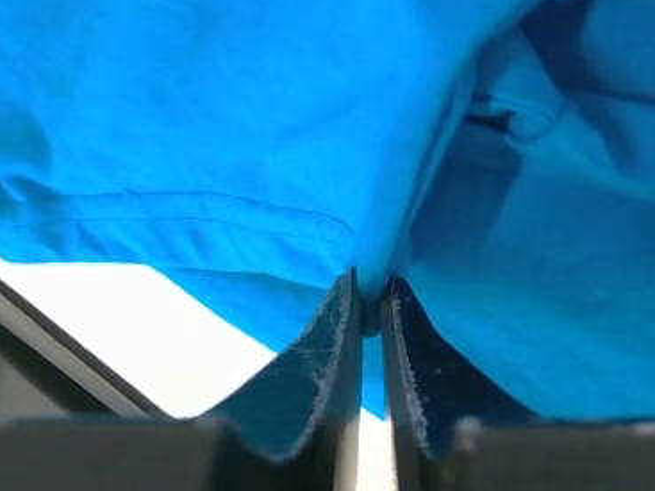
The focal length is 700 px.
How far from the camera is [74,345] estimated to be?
0.258 metres

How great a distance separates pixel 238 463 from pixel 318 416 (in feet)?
0.128

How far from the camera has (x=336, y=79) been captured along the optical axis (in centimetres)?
13.3

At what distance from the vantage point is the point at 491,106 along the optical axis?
123 mm

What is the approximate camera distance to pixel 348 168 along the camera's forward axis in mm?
139

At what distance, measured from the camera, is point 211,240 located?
0.174 meters

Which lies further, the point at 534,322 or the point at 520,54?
the point at 534,322

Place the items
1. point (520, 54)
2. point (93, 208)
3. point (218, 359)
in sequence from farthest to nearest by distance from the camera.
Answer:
1. point (218, 359)
2. point (93, 208)
3. point (520, 54)

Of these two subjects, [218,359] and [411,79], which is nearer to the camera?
[411,79]

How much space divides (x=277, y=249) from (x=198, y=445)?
0.123 meters

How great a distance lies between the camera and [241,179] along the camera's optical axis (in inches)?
6.32

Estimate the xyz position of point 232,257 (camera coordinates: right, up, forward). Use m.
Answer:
(-0.023, -0.003, 0.172)

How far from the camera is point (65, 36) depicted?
0.562 feet

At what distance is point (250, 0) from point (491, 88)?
0.175 feet

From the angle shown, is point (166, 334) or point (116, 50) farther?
point (166, 334)

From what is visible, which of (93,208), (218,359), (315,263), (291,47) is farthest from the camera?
(218,359)

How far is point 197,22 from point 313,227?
0.050 metres

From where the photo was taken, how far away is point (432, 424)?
76 millimetres

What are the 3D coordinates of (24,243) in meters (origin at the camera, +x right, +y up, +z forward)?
(-0.085, 0.001, 0.202)

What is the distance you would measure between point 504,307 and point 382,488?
0.075 m

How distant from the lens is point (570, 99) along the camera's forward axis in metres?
0.118

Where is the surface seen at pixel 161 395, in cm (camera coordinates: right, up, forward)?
(-5.4, -4.9, 23.8)
